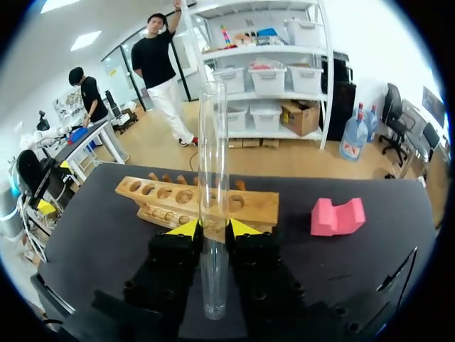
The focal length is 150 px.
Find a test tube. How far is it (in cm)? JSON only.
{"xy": [214, 210], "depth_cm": 10.1}
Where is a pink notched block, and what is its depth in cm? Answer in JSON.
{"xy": [340, 220], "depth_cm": 15.4}
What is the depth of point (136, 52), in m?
0.966
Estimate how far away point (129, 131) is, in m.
2.974
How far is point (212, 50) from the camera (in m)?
1.026
